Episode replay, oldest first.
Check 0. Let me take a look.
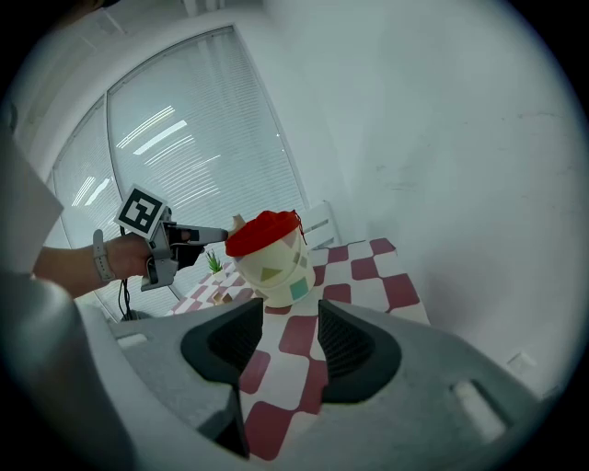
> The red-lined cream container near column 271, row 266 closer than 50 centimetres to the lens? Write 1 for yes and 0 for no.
1
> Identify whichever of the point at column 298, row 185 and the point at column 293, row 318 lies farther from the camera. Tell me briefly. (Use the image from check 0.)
Looks like the point at column 298, row 185.
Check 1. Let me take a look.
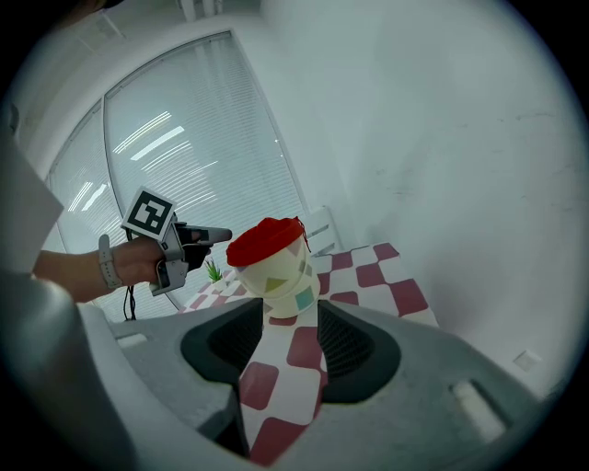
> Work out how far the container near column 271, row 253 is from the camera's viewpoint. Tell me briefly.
The depth is 25 centimetres.
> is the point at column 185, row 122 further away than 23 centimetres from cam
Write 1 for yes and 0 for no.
1
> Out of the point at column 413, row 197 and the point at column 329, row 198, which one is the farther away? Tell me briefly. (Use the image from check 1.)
The point at column 329, row 198 is the more distant one.
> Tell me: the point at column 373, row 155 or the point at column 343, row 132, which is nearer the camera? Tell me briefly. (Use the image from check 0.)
The point at column 373, row 155 is nearer the lens.
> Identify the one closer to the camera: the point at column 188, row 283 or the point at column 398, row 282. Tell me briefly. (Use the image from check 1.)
That's the point at column 398, row 282.
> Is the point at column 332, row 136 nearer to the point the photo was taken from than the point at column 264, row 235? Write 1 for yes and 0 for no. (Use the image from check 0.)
0
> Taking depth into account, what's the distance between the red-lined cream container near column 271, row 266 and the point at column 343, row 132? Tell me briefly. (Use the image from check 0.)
Roughly 78 centimetres.
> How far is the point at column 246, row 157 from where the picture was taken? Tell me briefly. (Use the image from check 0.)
Approximately 70 centimetres.
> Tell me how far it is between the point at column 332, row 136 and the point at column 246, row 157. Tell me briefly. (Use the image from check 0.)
Straight line: 53 centimetres.
